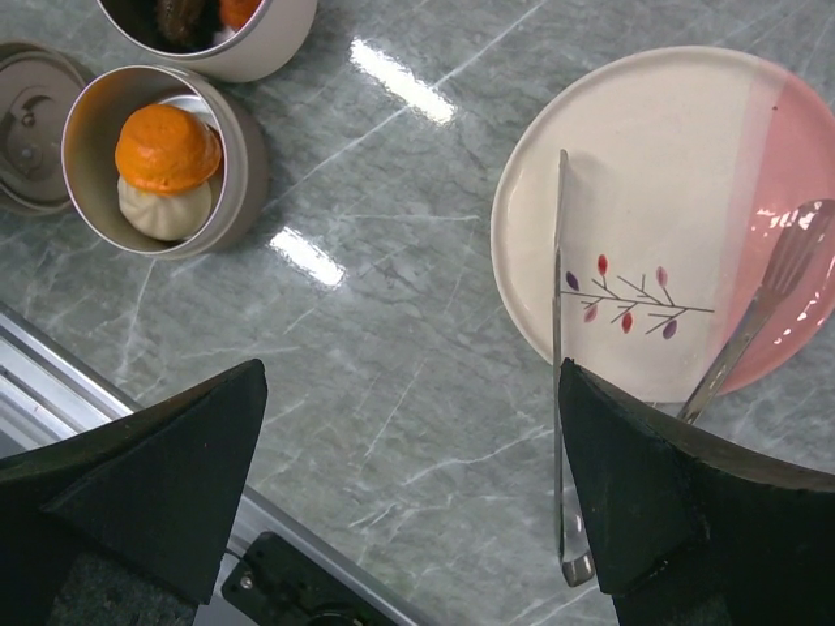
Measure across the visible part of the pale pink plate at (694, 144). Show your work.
Actual size ≈ 20.6 cm
Edges: (541, 353), (757, 58)
Size in the image = sqrt((757 - 541)^2 + (353 - 58)^2) = 366 px
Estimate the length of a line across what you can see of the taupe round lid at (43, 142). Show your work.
Actual size ≈ 11.4 cm
Edges: (43, 48), (43, 214)
Size in the image = 214 - 48 = 166 px
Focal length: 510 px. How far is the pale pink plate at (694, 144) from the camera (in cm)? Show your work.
Depth = focal length * actual size / size in the image = 510 * 20.6 / 366 = 28.7 cm
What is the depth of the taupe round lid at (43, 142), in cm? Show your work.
Depth = focal length * actual size / size in the image = 510 * 11.4 / 166 = 35.0 cm
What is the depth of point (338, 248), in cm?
35.0
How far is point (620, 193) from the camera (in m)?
0.310
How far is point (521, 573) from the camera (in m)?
0.371
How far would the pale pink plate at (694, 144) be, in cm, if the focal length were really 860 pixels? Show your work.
Depth = focal length * actual size / size in the image = 860 * 20.6 / 366 = 48.4 cm
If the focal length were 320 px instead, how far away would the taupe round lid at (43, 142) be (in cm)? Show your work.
Depth = focal length * actual size / size in the image = 320 * 11.4 / 166 = 22.0 cm
